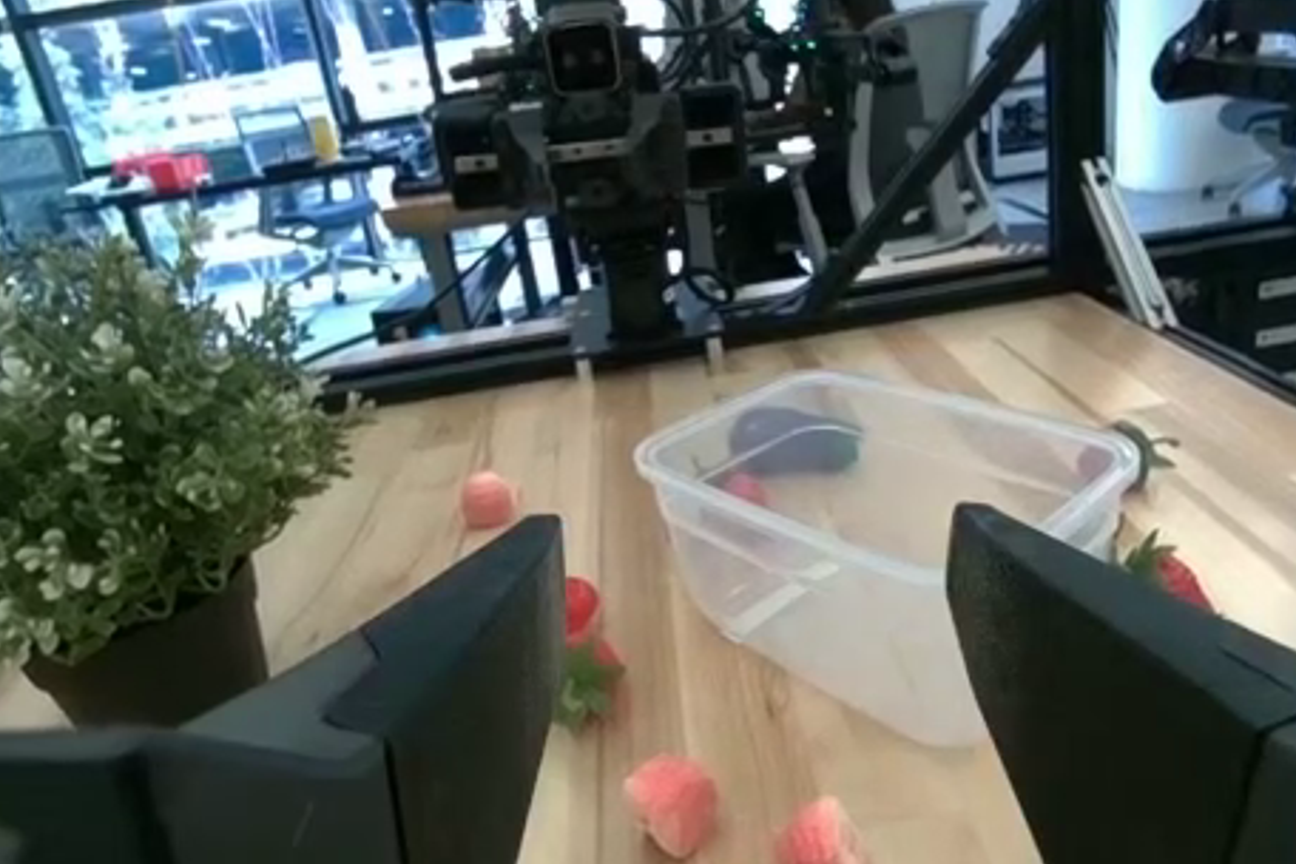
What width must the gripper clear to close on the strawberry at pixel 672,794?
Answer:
About 2.7 centimetres across.
